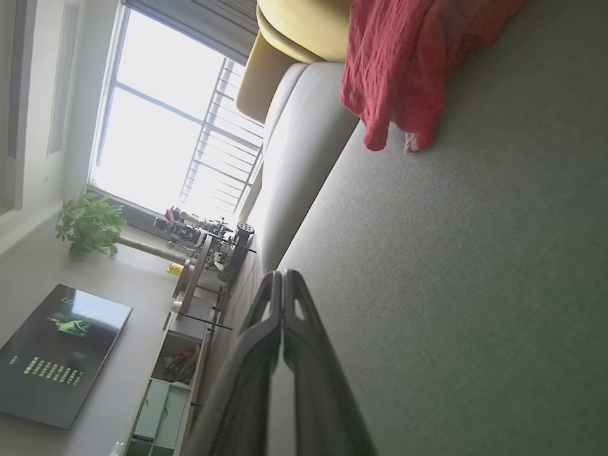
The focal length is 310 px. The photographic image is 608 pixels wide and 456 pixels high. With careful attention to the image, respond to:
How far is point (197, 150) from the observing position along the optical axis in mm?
4072

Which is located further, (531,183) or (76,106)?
(76,106)

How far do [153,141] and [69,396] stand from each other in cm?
304.0

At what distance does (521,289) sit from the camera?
155 mm

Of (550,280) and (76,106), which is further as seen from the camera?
(76,106)

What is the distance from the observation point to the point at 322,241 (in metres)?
0.37

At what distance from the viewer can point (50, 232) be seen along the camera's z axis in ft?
11.22

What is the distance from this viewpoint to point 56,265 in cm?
307.8

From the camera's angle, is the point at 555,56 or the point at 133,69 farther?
the point at 133,69

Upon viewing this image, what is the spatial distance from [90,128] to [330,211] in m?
4.26

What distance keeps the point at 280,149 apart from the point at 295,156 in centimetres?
30.9

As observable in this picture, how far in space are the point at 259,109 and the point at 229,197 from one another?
5.779 feet

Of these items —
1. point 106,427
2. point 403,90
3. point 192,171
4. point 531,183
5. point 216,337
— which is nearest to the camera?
point 531,183

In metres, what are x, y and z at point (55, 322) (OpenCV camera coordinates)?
(-2.205, 0.829, 2.516)

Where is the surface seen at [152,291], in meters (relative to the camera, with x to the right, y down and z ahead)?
(-1.721, 0.719, 3.373)

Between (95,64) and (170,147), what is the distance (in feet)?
3.80

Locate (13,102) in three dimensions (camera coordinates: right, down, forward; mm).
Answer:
(-2732, -1193, 2744)

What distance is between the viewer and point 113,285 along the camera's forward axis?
10.520 ft

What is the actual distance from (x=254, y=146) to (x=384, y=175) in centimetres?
402.4

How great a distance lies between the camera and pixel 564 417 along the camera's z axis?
124 millimetres

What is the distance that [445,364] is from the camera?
0.568ft

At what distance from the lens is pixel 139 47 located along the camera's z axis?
3.52 m

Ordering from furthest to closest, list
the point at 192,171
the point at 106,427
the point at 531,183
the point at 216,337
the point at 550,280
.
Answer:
the point at 192,171 → the point at 216,337 → the point at 106,427 → the point at 531,183 → the point at 550,280
